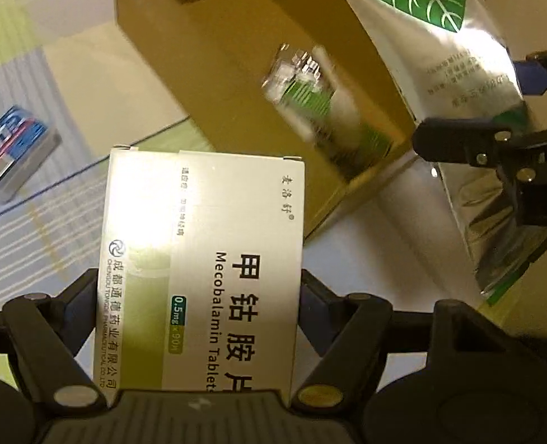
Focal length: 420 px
* **depth at the blue tissue pack at <11, 153> (cm):** 30.7
* **the spot at <102, 72> vs the open cardboard box at <207, 44> farther:** spot at <102, 72>
* **direct distance the spot at <144, 255>–the spot at <0, 213> (cm):** 26.7
* **the spot at <0, 213> distance to camera (cm):** 31.5
* **the spot at <144, 255> camera distance (cm):** 13.5
* **the spot at <267, 112> z-depth (cm):** 28.3
* **Distance (the open cardboard box at <207, 44>, the blue tissue pack at <11, 153>) (cm):** 19.4
* **nearer to lens (the spot at <228, 288> / the spot at <128, 61>):** spot at <228, 288>
